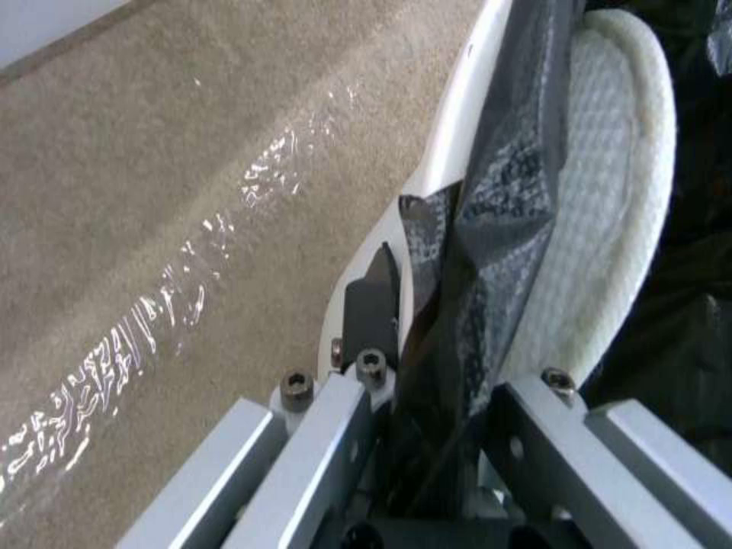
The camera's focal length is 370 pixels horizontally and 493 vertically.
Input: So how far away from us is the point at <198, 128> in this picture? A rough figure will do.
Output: about 36 cm
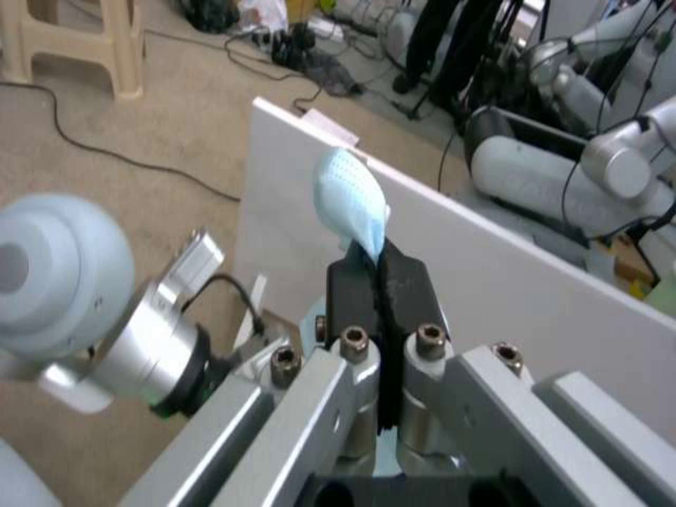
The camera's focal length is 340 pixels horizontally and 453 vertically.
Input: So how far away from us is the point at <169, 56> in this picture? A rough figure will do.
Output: about 145 cm
